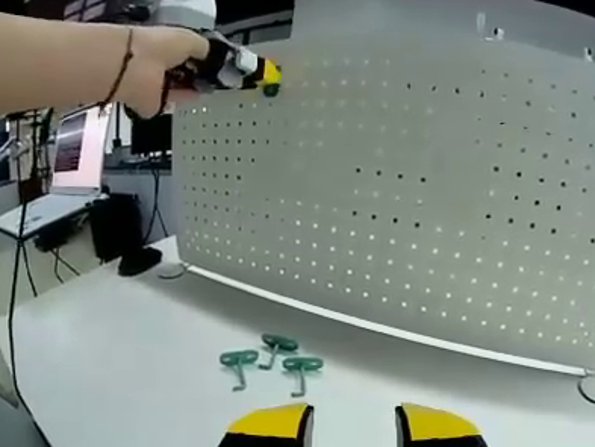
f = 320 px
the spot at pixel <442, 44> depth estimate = 0.28 metres
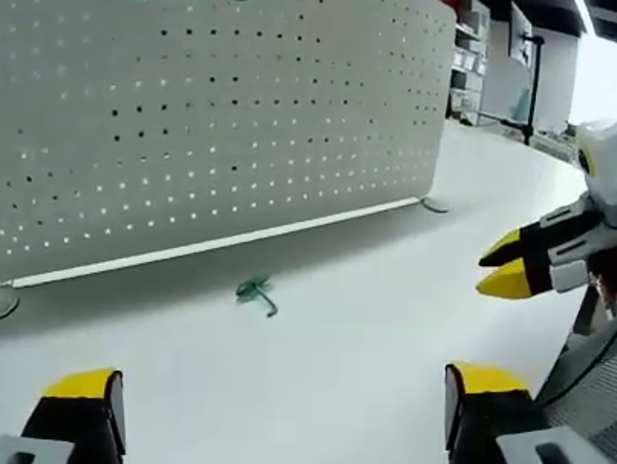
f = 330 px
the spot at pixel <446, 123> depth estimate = 1.71 metres
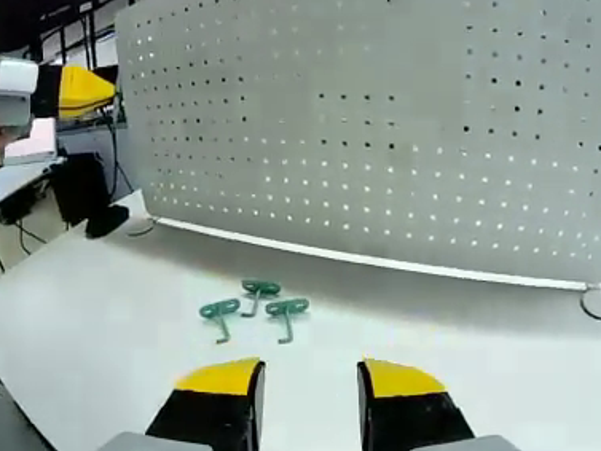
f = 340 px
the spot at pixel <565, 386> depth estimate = 0.21 metres
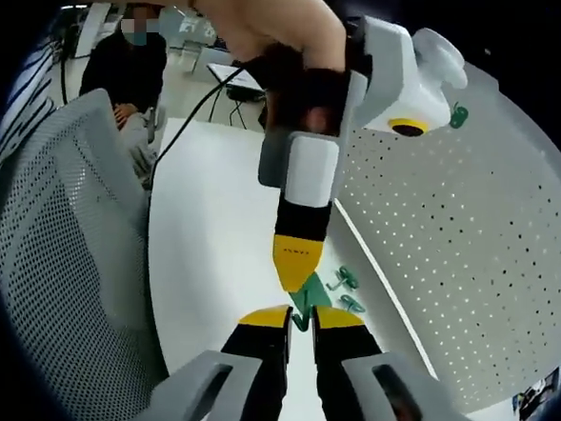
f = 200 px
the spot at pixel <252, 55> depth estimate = 0.11 metres
